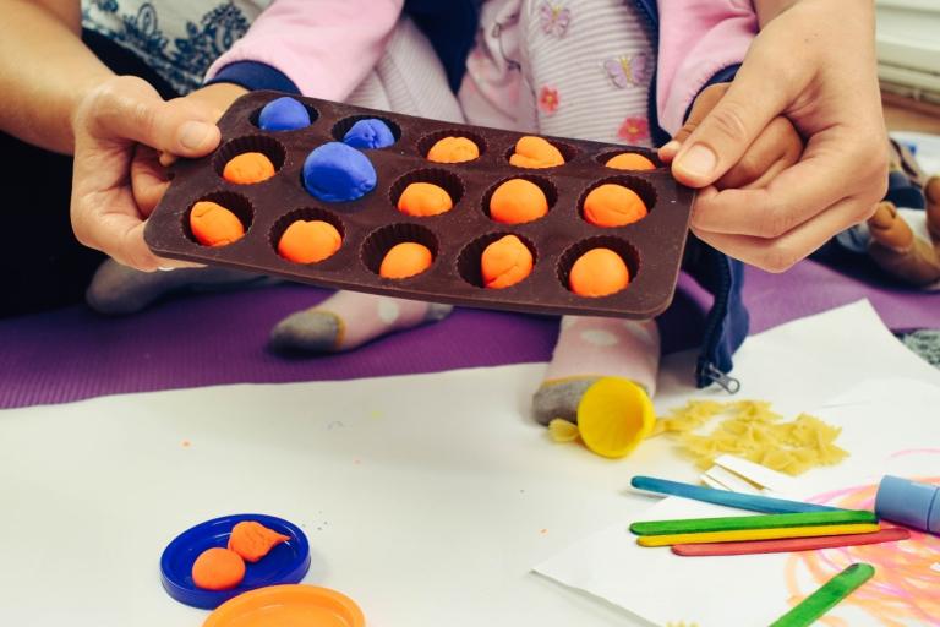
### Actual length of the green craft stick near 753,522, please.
110 mm

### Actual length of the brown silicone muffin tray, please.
232 mm

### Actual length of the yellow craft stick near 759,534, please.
108 mm

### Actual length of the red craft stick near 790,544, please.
105 mm

